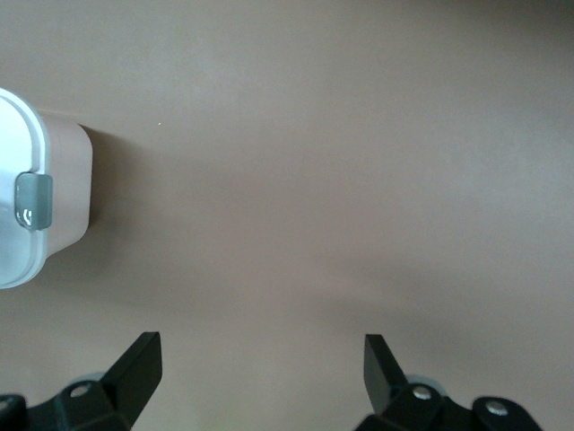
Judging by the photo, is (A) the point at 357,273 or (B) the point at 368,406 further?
(B) the point at 368,406

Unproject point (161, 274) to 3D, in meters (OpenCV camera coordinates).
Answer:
(-0.207, 0.093, 0.564)

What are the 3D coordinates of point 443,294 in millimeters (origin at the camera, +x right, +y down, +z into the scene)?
(245, 124, 548)

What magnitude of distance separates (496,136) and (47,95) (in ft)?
2.202

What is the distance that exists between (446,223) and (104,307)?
0.570m

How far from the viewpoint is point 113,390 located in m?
0.113

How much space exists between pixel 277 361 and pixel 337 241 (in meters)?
0.230

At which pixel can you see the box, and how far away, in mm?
(65,184), 448 mm

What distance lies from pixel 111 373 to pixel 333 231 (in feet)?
1.452

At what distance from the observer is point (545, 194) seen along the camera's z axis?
51.3cm

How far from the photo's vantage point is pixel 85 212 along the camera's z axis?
52.4cm

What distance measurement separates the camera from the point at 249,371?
58.8cm

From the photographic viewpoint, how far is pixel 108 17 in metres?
0.496

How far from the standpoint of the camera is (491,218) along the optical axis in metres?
0.523

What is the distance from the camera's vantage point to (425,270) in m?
0.542

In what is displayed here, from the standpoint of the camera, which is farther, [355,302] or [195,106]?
[355,302]

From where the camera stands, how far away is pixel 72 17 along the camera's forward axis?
49.8 cm

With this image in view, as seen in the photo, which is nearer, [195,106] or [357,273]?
[195,106]
